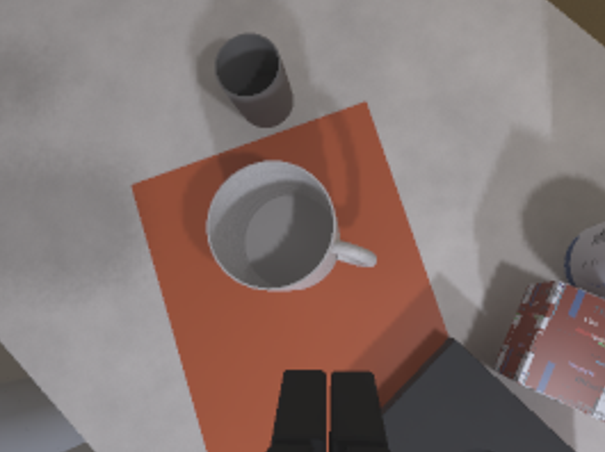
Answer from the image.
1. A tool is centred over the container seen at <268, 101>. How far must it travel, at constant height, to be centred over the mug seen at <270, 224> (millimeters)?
125
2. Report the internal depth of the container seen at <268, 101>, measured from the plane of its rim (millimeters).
67
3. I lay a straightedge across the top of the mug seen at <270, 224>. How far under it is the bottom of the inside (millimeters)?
89
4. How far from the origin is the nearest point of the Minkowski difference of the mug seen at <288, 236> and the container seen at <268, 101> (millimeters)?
57
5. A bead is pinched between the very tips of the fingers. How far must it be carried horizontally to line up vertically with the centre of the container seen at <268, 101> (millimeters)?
219
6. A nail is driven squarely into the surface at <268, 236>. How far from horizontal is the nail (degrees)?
90
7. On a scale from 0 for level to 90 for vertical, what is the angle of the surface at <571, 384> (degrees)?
0
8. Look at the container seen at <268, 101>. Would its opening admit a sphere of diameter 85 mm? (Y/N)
N
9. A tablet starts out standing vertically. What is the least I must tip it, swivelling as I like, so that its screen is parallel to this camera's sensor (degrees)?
78
